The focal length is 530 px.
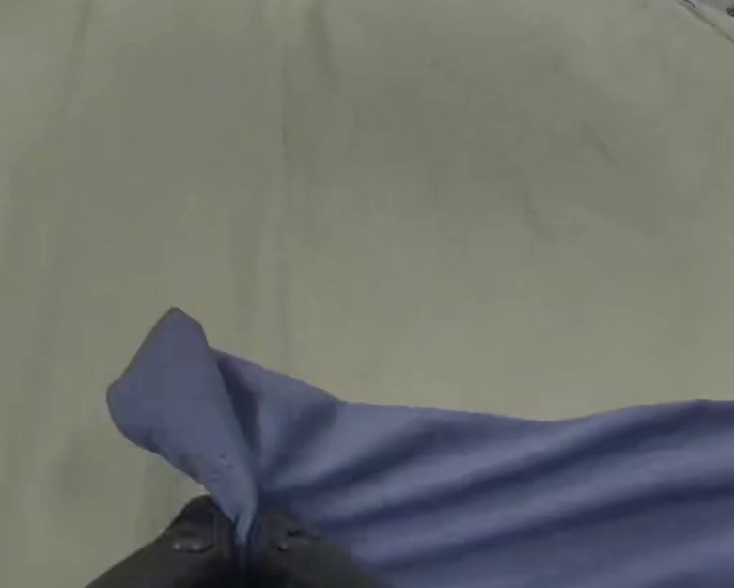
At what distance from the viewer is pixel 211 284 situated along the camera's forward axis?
0.199 m

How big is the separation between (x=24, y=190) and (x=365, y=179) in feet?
0.543

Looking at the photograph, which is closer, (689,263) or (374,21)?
(689,263)

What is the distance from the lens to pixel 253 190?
0.239m

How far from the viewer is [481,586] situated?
135 mm

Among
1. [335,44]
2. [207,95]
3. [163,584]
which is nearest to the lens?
[163,584]

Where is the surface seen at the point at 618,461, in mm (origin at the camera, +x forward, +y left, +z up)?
(166, -87, -55)

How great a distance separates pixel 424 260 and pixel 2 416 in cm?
17.6

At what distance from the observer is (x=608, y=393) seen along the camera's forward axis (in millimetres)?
204

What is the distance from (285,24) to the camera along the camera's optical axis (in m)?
0.370

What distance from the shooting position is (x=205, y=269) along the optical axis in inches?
8.01

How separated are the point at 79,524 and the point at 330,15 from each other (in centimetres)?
39.9

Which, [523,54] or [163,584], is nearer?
[163,584]

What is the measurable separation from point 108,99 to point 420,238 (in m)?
0.196

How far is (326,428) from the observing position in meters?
0.148

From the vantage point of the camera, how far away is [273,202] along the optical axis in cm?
23.5

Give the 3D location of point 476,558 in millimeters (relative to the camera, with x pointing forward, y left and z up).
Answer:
(140, -34, -73)

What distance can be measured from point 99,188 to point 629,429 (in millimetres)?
240

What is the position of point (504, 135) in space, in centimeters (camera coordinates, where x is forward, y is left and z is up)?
(31.5, -8.7, 9.5)

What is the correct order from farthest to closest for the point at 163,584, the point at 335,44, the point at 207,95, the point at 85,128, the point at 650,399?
the point at 335,44, the point at 207,95, the point at 85,128, the point at 650,399, the point at 163,584

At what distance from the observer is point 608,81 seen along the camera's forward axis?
41.6cm

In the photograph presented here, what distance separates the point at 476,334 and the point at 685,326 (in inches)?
4.66

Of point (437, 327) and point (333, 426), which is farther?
point (437, 327)
